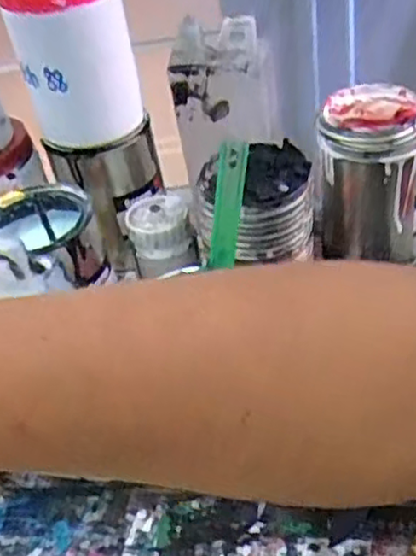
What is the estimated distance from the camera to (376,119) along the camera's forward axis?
0.661 metres

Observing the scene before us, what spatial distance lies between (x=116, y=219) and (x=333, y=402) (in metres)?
0.539

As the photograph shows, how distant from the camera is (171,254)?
663 mm

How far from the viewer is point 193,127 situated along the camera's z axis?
0.718 metres

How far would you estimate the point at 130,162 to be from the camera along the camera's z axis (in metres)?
0.710

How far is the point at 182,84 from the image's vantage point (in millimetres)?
685

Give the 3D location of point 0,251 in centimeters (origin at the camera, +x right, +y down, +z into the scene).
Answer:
(-12.7, -1.5, 43.6)

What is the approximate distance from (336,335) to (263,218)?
14.64 inches

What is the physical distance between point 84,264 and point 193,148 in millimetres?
205

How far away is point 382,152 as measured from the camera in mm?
645

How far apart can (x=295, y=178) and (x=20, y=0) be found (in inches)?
10.45

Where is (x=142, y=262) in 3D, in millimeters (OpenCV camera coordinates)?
(-61, -13, 667)

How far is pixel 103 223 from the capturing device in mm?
757

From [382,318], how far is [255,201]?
0.361m

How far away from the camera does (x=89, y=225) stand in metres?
0.625

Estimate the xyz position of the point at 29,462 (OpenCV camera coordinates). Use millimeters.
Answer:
(-54, 56, 206)

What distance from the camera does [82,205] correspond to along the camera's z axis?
64.6 centimetres
